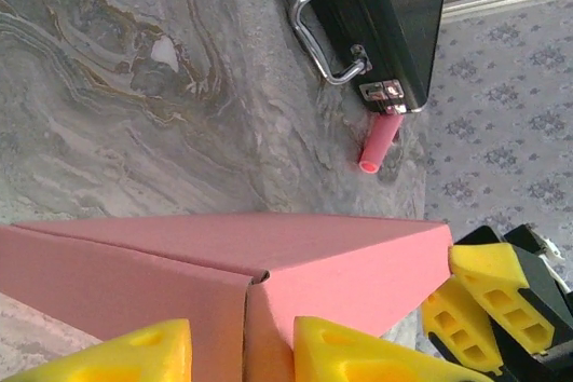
Prompt: How deep is the paper box at <239, 268> relative to the fingertips, in the gripper's pointing direction, in cm?
Response: 1.3 cm

